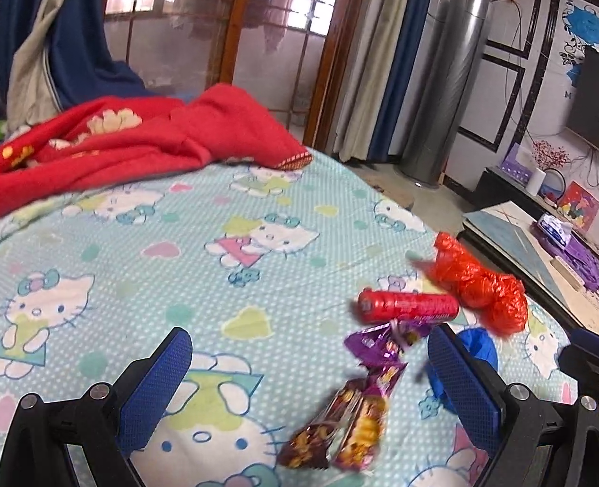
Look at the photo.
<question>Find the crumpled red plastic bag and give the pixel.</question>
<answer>(x=479, y=283)</answer>
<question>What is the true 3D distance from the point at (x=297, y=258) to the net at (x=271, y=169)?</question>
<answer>Not in view</answer>
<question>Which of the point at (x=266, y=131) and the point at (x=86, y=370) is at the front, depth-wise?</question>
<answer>The point at (x=86, y=370)</answer>
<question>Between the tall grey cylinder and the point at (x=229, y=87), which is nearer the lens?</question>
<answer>The point at (x=229, y=87)</answer>
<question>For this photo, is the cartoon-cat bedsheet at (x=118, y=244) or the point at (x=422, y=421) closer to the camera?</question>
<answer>The point at (x=422, y=421)</answer>
